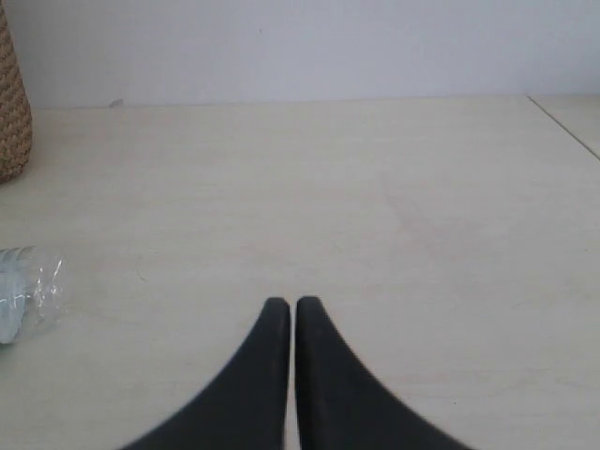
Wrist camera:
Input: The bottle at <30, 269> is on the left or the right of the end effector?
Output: left
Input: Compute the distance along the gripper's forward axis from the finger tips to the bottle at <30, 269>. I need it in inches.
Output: about 9.6 inches
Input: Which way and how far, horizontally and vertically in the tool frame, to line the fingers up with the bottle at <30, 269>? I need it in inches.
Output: 8.6 inches to the left / 4.4 inches down
